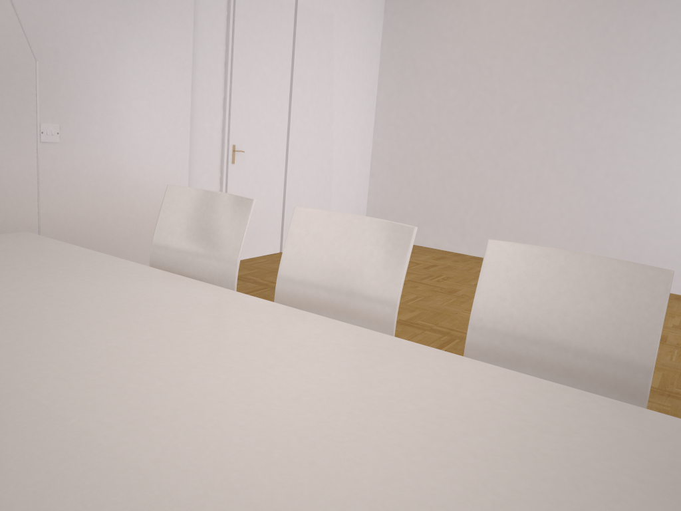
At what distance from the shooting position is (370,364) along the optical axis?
1.23 metres

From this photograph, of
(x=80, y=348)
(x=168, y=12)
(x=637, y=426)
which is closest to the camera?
(x=637, y=426)

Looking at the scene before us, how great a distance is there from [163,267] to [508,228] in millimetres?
4463

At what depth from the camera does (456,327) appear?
12.7 feet

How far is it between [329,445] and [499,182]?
553 centimetres

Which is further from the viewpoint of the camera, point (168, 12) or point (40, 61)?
point (168, 12)

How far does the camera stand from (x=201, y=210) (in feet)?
7.64

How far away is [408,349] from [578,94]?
5.02 metres

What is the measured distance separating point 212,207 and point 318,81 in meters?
3.82

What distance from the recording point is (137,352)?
120 centimetres

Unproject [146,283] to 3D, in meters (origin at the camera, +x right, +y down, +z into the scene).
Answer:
(-0.56, 0.12, 1.70)

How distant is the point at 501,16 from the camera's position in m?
5.90

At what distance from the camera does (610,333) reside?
1.50m

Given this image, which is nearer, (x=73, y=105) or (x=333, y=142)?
(x=73, y=105)

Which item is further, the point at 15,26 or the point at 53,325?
the point at 15,26

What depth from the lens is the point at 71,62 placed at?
3.50 metres

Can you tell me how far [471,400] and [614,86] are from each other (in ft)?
17.0

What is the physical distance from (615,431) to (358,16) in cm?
584

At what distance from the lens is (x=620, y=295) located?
1.51m

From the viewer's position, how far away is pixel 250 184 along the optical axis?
5203 mm

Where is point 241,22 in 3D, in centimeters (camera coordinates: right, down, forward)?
(-80, -179, 479)

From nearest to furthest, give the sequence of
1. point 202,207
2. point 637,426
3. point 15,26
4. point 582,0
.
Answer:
point 637,426 < point 202,207 < point 15,26 < point 582,0

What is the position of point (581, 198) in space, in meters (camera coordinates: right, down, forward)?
(2.32, -0.43, 5.67)
